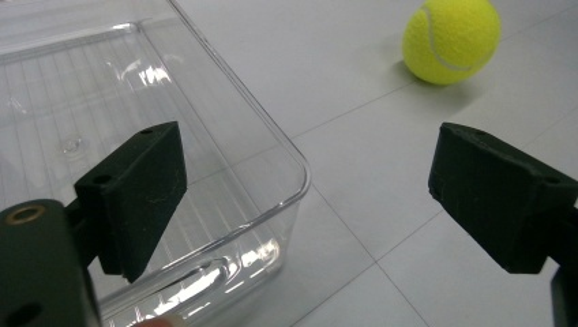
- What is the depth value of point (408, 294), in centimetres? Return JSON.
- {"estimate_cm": 14.3}
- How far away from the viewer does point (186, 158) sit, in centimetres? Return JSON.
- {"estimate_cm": 17.7}
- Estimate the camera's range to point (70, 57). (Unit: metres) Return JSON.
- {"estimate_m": 0.230}
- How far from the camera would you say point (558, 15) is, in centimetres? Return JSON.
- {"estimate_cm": 34.8}
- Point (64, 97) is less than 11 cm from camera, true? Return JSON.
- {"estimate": false}
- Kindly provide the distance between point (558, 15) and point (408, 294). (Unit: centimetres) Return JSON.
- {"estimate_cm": 40.8}
